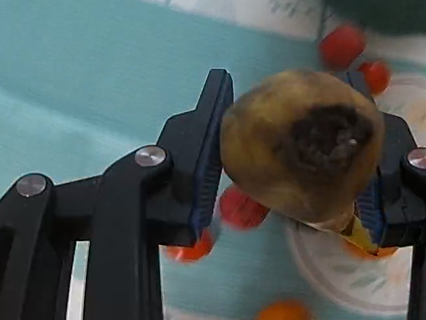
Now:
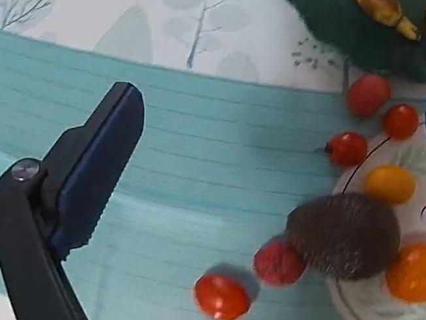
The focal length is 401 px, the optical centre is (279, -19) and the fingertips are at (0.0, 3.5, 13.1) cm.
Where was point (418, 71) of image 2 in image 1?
[394, 29]
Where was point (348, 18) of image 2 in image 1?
out of view
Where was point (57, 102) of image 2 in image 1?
[33, 30]
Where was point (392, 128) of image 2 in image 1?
[363, 84]
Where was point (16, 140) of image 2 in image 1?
out of view
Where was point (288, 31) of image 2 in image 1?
out of view
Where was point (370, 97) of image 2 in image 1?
[343, 51]
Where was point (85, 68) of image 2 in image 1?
out of view
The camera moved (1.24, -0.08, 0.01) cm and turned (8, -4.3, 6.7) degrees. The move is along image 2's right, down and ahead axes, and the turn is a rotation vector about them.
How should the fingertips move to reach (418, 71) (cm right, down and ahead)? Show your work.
Match in image 1: (394, 29)
Lens distortion: too large to triangulate
Estimated depth ≈ 30.6 cm
Right of the camera ≈ 11.2 cm
Down from the camera ≈ 7.3 cm
From the fingertips = (right, down, depth) − fingertips = (11.2, 7.3, 30.6) − (0.0, 3.5, 13.1) = (11.2, 3.8, 17.5) cm
Between the fingers? no
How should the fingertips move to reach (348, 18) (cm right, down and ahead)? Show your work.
Match in image 1: out of view, so can't triangulate
Estimated depth ≈ 34.7 cm
Right of the camera = (x − centre x) × depth ÷ focal length = (348 − 279) × 34.7 ÷ 401 = 6.0 cm
Down from the camera = (y − centre y) × depth ÷ focal length = (18 − (-19)) × 34.7 ÷ 401 = 3.2 cm
From the fingertips = (right, down, depth) − fingertips = (6.0, 3.2, 34.7) − (0.0, 3.5, 13.1) = (6.0, -0.3, 21.6) cm
Between the fingers? no
